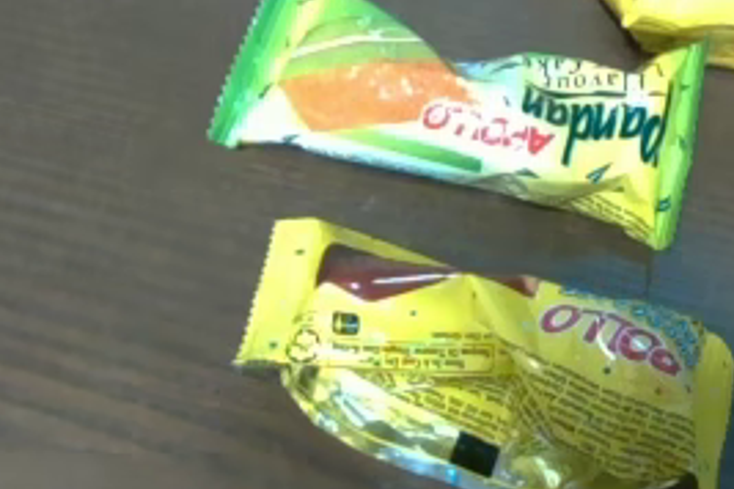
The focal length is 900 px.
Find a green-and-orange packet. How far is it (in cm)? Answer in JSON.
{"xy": [553, 130], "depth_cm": 22.3}
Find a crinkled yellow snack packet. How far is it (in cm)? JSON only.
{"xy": [534, 391], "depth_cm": 18.4}
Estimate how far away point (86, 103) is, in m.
0.241
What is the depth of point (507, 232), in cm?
23.3
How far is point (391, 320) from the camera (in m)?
0.190
